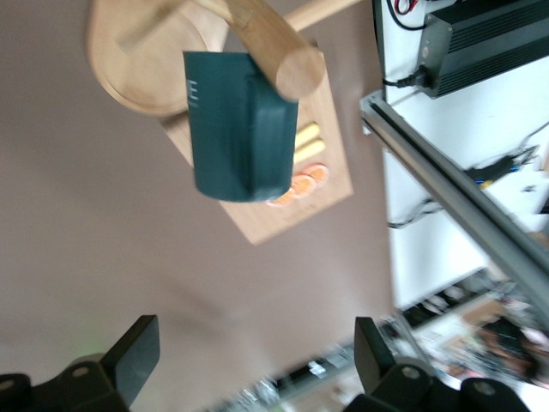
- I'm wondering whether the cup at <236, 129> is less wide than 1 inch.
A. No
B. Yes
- A
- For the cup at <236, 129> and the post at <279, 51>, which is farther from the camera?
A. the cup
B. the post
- A
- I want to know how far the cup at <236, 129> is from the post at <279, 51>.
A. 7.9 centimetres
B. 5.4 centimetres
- B
